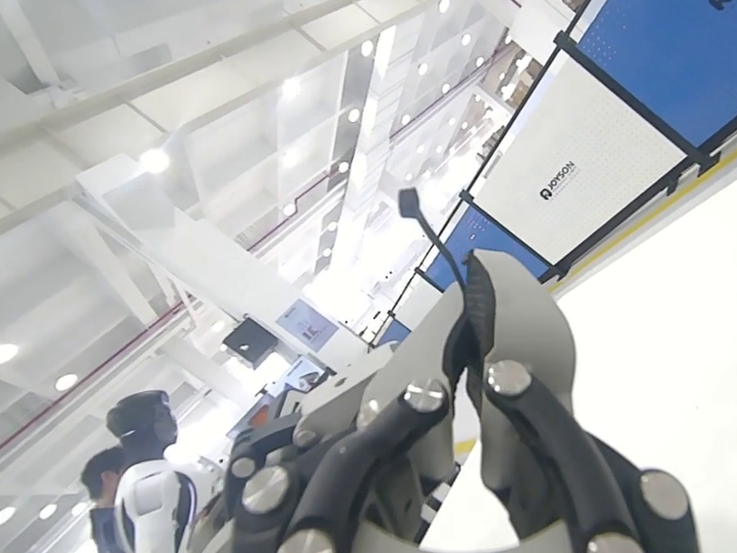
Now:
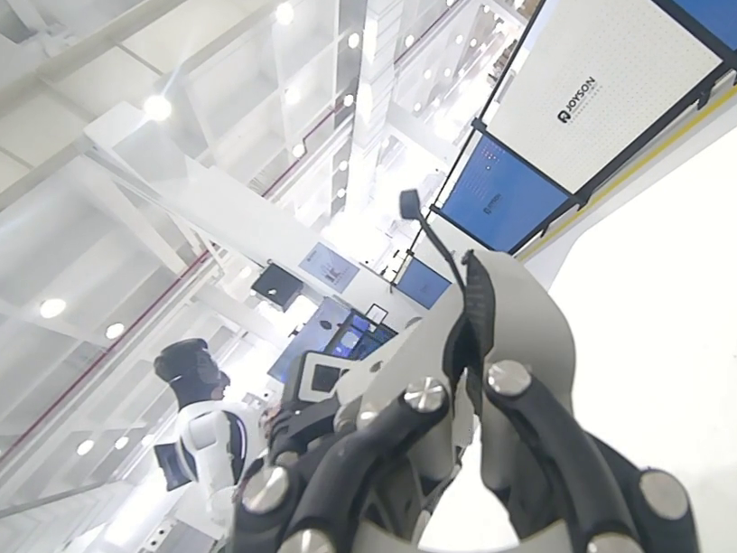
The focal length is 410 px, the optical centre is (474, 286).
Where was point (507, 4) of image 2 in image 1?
[496, 95]
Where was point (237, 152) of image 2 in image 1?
[228, 207]
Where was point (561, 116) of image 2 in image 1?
[543, 193]
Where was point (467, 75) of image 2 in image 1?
[457, 152]
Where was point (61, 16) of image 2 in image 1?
[76, 74]
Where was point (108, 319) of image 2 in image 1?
[61, 369]
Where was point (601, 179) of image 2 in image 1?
[580, 253]
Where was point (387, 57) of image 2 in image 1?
[383, 132]
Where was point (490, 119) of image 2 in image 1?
[477, 192]
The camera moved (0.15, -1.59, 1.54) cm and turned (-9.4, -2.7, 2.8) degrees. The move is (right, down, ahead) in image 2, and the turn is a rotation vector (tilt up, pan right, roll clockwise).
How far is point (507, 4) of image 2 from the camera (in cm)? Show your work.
Same point in image 1: (496, 95)
Lens distortion: small
Corrected for the turn = (496, 95) rotated by (9.4, 2.7, -2.8) degrees = (507, 3)
Parallax in y = 3 - 4 = -1 px, too small to triangulate
Depth by eye ~ 811.9 cm
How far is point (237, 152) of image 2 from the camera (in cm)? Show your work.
Same point in image 1: (228, 207)
Lens distortion: small
Corrected for the turn = (228, 207) rotated by (9.4, 2.7, -2.8) degrees = (238, 150)
Parallax in y = 150 - 152 = -2 px, too small to triangulate
Depth by eye ~ 672.2 cm
